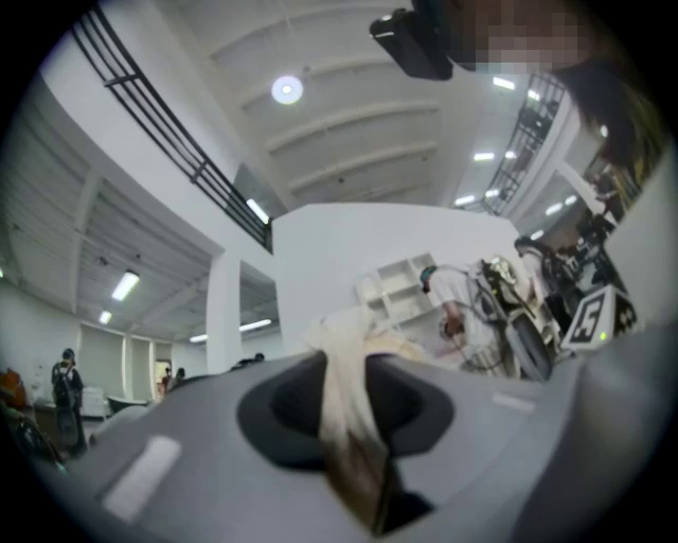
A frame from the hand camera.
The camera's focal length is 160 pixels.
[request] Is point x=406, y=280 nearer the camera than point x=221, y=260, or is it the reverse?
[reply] point x=221, y=260
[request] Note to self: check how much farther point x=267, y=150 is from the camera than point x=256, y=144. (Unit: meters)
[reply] 0.48
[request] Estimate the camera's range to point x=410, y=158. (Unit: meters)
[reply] 4.71
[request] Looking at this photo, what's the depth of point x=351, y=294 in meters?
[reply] 2.03
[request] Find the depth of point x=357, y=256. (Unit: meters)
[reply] 2.25
